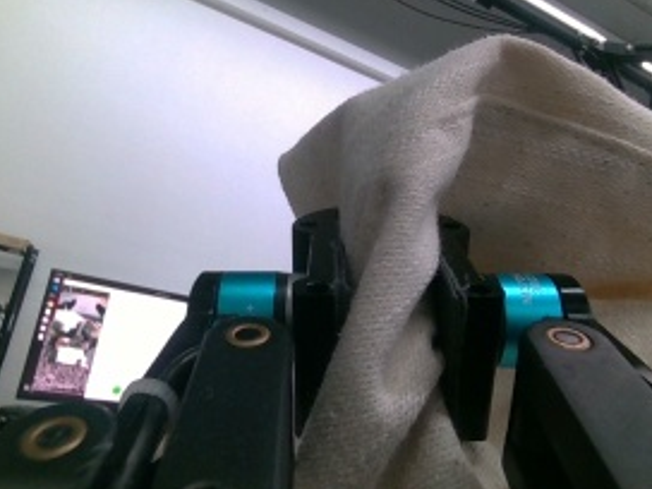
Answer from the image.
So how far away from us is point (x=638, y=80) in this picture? 1.361 metres.
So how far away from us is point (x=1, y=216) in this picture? 2.595 metres.
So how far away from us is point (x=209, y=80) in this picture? 3.092 metres.
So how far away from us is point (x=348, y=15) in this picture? 3.482 metres.
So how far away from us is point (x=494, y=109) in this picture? 0.120 metres.
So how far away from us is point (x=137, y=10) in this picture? 2.975 metres.
